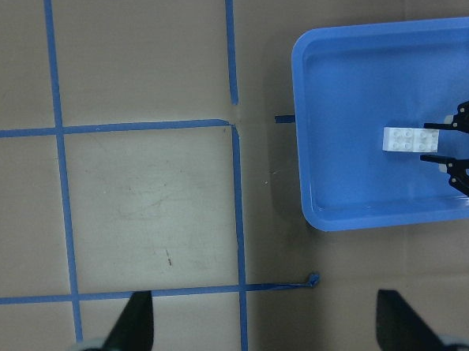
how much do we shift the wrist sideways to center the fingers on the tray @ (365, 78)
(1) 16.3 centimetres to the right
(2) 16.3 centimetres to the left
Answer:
(1) 16.3 centimetres to the right
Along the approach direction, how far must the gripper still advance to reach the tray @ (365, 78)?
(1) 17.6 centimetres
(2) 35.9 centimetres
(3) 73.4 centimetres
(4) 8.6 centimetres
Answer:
(2) 35.9 centimetres
